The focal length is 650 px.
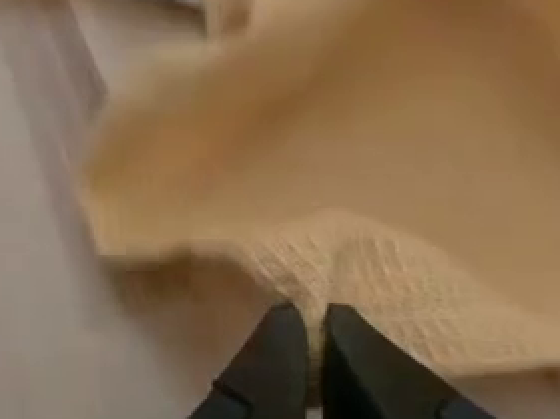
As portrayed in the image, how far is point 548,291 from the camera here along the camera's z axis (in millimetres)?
167

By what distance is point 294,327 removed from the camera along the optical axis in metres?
0.09

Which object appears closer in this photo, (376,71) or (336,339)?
(336,339)

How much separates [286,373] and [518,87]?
0.490 ft

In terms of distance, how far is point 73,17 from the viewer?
19.7cm

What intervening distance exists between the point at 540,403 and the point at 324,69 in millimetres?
107

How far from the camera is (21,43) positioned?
18.9 centimetres

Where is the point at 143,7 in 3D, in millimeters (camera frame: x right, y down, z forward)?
(-43, -63, 203)

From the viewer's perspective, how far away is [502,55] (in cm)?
20.1

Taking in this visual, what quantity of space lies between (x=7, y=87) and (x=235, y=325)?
0.09 meters

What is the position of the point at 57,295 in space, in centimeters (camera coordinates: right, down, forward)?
(-5.3, 2.0, 15.2)

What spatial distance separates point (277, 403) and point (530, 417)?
0.359ft

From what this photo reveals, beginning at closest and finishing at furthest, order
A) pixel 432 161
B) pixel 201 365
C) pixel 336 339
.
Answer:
1. pixel 336 339
2. pixel 201 365
3. pixel 432 161

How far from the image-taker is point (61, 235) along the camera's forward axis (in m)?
0.16

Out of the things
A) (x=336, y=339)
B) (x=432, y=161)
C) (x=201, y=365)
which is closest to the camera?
(x=336, y=339)

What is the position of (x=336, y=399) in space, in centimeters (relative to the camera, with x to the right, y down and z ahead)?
(0.7, 2.5, 8.7)

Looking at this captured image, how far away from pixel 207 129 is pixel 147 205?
0.083 feet

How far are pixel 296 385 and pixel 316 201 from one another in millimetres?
101

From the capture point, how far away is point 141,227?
15.8 centimetres

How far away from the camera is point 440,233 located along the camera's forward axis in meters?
0.17

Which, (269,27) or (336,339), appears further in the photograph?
(269,27)

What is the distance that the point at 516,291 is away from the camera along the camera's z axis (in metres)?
0.17

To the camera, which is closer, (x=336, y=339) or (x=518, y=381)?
(x=336, y=339)
